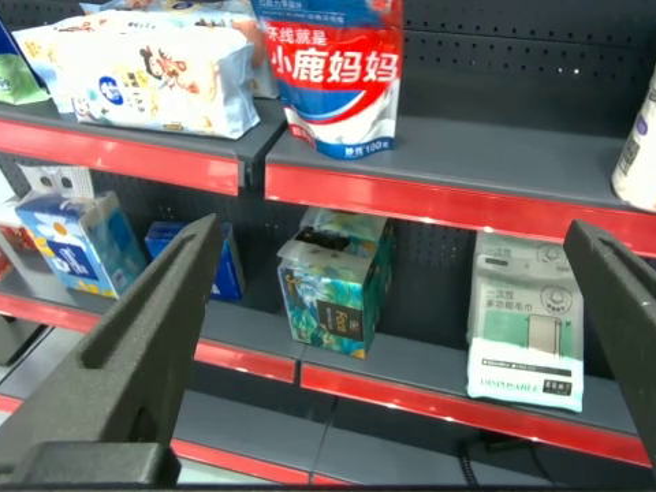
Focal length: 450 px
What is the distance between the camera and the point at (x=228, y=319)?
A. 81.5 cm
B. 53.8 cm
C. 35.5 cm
A. 81.5 cm
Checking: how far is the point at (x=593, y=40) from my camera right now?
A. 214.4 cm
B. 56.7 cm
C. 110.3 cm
B. 56.7 cm
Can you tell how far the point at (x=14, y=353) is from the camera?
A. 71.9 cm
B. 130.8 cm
B. 130.8 cm
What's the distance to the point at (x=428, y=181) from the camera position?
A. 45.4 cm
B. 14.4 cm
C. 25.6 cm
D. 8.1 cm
A. 45.4 cm
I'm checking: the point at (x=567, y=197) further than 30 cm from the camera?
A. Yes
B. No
A. Yes
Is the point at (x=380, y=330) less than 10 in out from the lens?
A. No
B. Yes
A. No
